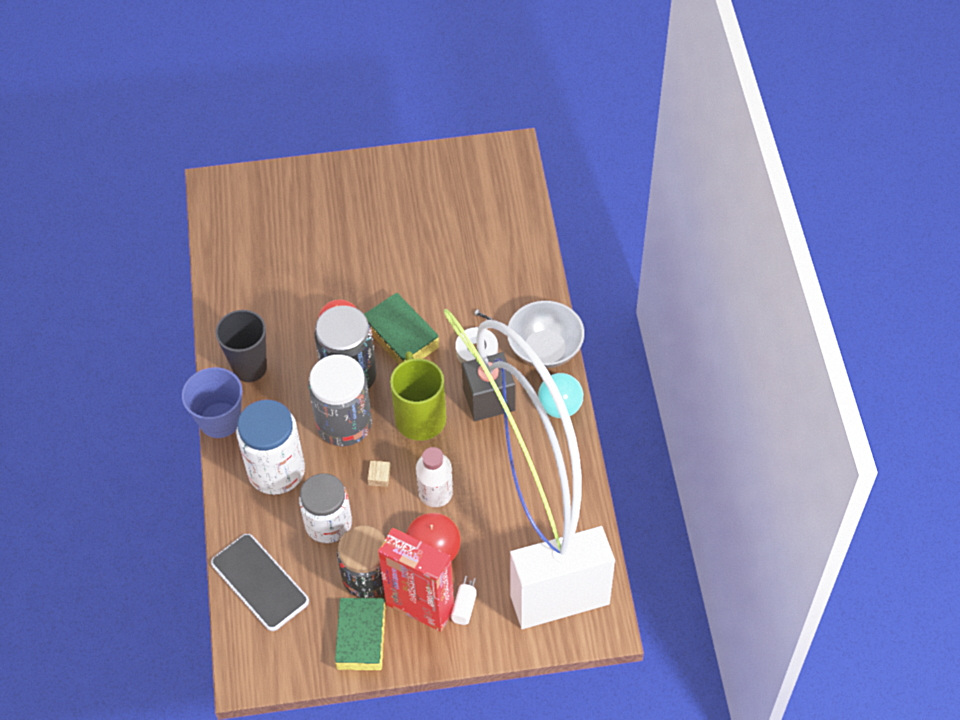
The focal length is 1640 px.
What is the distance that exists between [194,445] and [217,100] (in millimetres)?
884

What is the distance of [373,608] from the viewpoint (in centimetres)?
228.7

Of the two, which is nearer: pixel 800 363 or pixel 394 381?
pixel 800 363

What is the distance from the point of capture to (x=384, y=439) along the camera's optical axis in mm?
2467

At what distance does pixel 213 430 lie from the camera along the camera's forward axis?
8.017 ft

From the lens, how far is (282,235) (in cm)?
267.7

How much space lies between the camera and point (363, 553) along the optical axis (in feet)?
7.417

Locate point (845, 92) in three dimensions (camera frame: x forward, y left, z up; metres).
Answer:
(3.642, -0.810, 0.593)

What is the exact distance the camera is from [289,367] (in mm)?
2539

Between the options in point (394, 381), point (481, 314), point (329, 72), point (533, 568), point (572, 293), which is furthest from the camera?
point (329, 72)

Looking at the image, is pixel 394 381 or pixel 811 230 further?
pixel 811 230

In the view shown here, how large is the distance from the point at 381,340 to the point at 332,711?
29.22 inches

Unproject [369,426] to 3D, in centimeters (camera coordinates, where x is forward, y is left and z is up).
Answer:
(246.0, 16.5, -10.0)

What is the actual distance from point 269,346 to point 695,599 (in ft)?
3.132

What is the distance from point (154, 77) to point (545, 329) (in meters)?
1.528

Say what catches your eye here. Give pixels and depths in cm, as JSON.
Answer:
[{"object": "jar", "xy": [346, 338], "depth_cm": 240.3}, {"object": "ball", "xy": [567, 392], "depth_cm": 243.2}]

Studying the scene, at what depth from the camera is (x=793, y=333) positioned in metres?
2.105

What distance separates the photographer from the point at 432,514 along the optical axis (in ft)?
7.632
